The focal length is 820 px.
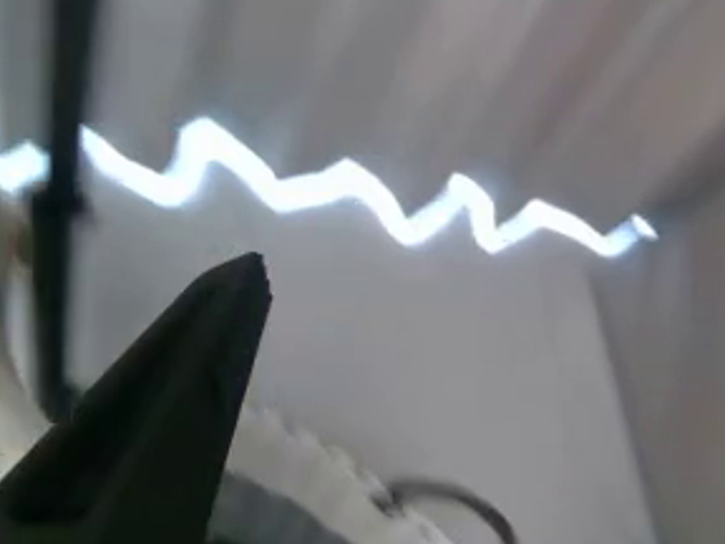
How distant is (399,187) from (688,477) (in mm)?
702

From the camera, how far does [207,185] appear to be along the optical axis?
1.354 meters

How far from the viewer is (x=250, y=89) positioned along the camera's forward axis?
1296 millimetres

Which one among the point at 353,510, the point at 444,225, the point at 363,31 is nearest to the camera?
the point at 353,510

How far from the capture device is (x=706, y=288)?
1.280 meters

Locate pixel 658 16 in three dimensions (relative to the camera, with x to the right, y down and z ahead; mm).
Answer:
(421, -367, 1111)

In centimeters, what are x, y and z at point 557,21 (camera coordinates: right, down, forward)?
(27.9, -35.9, 113.9)

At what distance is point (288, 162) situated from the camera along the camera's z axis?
4.617 feet

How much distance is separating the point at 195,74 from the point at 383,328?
0.479 meters

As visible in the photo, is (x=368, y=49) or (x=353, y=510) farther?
(x=368, y=49)

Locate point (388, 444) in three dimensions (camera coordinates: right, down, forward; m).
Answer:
(0.044, 0.261, 1.237)

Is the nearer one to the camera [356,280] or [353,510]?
[353,510]

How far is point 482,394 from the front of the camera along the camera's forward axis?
4.384ft

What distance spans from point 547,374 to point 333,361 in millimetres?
386

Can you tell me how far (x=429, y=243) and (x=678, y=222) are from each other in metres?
0.443

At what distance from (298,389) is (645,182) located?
0.722m

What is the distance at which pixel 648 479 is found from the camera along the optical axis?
1.326m

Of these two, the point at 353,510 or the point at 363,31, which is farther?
the point at 363,31

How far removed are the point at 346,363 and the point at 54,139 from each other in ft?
2.968

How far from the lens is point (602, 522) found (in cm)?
126.6

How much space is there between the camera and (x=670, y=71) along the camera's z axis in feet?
3.931

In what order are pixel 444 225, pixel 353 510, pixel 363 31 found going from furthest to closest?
pixel 444 225
pixel 363 31
pixel 353 510

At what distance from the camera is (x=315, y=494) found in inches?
30.21
